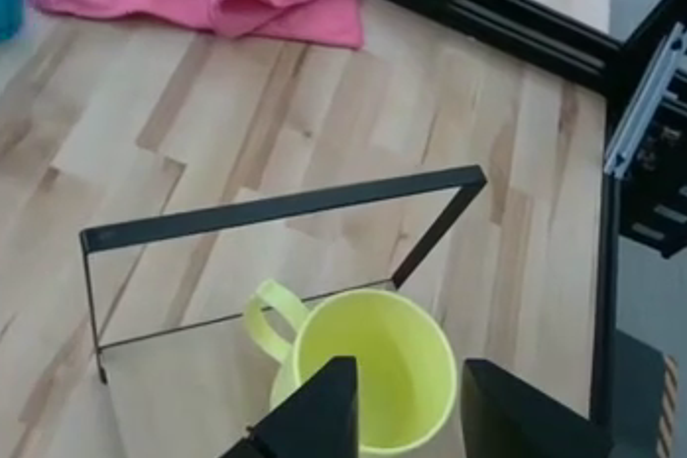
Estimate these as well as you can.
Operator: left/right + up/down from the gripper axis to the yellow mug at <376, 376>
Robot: 0.3 cm right, then 13.5 cm down
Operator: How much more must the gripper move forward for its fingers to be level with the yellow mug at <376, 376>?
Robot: ~24.7 cm
